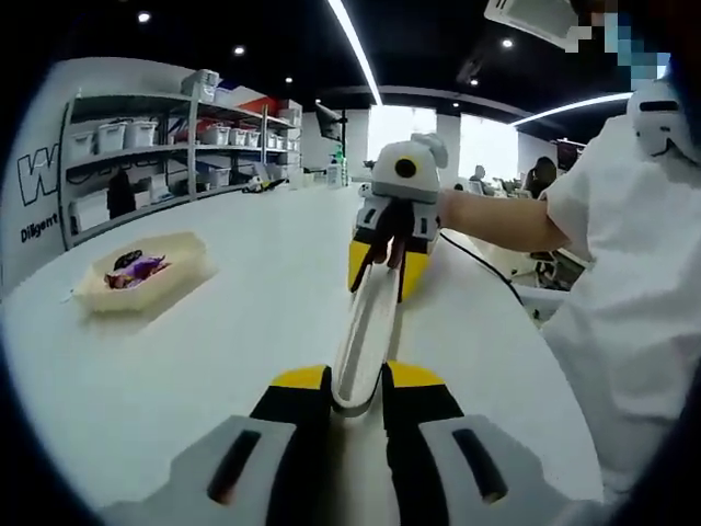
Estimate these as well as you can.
the spot at pixel (x=269, y=110) vs the spot at pixel (x=168, y=304) farther	spot at pixel (x=269, y=110)
the spot at pixel (x=445, y=182) or the spot at pixel (x=449, y=275) nearer camera	spot at pixel (x=449, y=275)
estimated depth of the spot at pixel (x=489, y=102) (inches)	132.9
3D dist the spot at pixel (x=489, y=102) to the spot at pixel (x=168, y=304) (inches)	218.6
line length the spot at pixel (x=445, y=182) to the spot at pixel (x=343, y=290) (inches)	220.0
the spot at pixel (x=343, y=290) distance from viewpoint (inches)	8.6
the spot at pixel (x=186, y=351) camera depth (inches)	4.9
